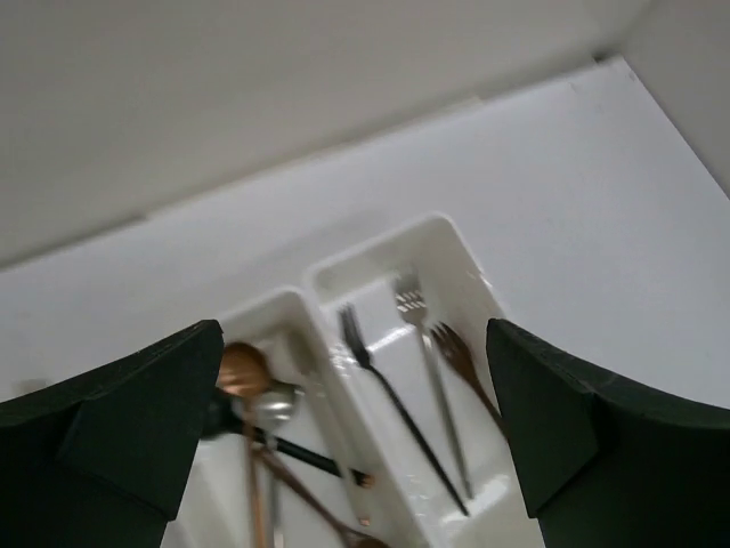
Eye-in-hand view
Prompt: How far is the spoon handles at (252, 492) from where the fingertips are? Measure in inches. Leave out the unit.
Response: 10.9

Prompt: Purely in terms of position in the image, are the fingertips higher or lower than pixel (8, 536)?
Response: higher

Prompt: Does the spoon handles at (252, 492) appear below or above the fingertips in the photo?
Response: below

